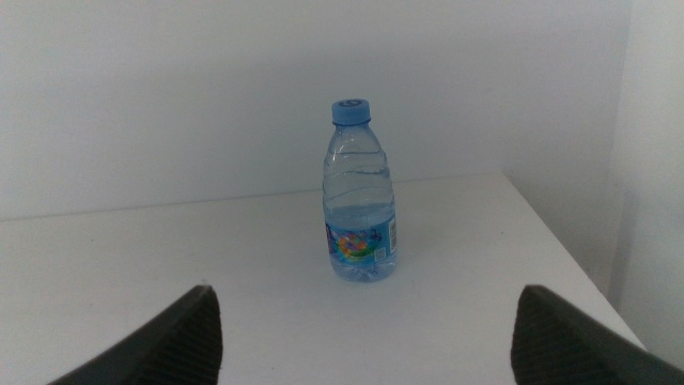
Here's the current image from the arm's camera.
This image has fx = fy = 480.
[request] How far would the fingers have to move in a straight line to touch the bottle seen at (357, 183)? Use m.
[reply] approximately 0.293 metres
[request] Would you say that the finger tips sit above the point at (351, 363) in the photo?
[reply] yes
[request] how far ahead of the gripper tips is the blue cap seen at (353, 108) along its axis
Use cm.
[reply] approximately 29.3 centimetres
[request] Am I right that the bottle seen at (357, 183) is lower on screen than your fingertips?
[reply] no
